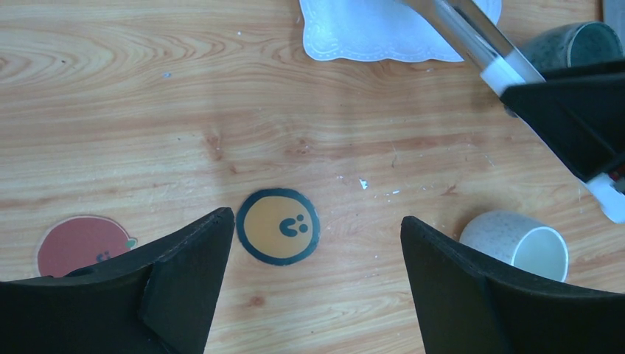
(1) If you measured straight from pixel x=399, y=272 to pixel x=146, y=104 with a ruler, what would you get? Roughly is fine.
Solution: 0.33 meters.
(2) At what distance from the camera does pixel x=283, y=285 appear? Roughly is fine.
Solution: 0.35 meters.
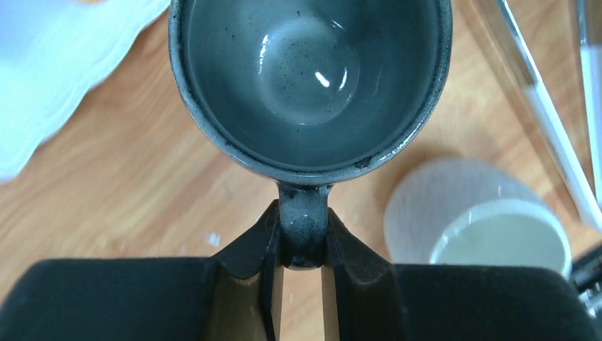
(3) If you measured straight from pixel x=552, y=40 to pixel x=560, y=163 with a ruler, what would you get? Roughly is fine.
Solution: 0.09 meters.
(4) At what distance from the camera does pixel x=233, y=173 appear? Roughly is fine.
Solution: 0.24 meters.
